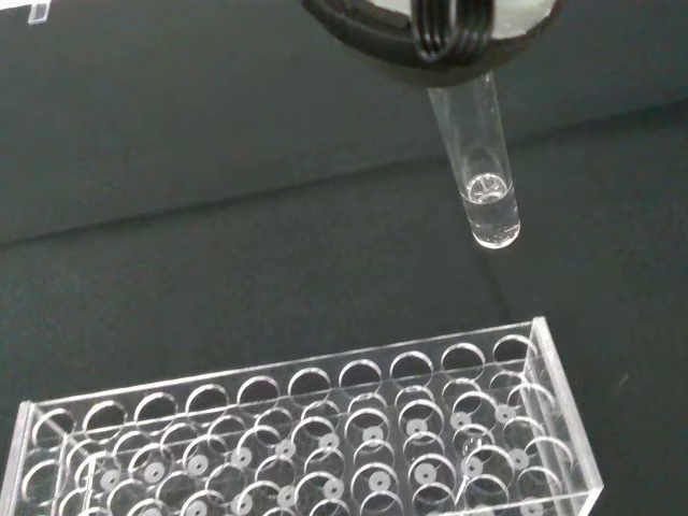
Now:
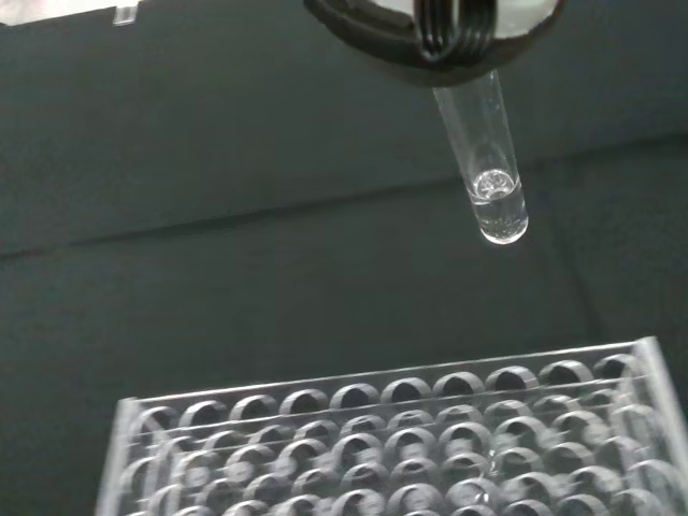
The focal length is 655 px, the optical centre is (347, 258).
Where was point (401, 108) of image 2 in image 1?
[316, 97]
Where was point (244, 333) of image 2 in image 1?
[154, 331]
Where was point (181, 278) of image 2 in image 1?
[89, 277]
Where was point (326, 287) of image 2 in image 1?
[238, 280]
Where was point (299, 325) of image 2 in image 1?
[210, 319]
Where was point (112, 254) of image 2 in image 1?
[17, 254]
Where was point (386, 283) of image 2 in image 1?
[299, 274]
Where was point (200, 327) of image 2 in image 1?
[108, 326]
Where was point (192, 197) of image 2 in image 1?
[103, 193]
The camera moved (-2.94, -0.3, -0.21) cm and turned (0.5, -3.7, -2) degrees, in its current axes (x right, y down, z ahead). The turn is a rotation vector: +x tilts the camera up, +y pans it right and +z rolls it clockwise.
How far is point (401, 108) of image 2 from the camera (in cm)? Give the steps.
Match in image 1: (316, 97)
Lens distortion: small
With the camera's turn undone = (316, 97) rotated by (-0.5, 3.7, 2) degrees = (364, 103)
Disparity in x = 364 - 401 = -37 px
Pixels from centre = 364 - 347 = 17 px
Depth = (focal length × move right - pixels from centre × move ahead) / disparity = (655 × (-2.94) - 17 × (-0.21)) / (-37) = (-1925.7 - (-3.57)) / (-37) = -1922.13 / (-37) = 51.9 cm
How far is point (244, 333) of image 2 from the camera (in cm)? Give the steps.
Match in image 1: (154, 331)
Lens distortion: small
With the camera's turn undone = (154, 331) rotated by (-0.5, 3.7, 2) degrees = (197, 330)
Disparity in x = 197 - 244 = -47 px
Pixels from centre = 197 - 347 = -150 px
Depth = (focal length × move right - pixels from centre × move ahead) / disparity = (655 × (-2.94) - (-150) × (-0.21)) / (-47) = (-1925.7 - 31.5) / (-47) = -1957.2 / (-47) = 41.6 cm
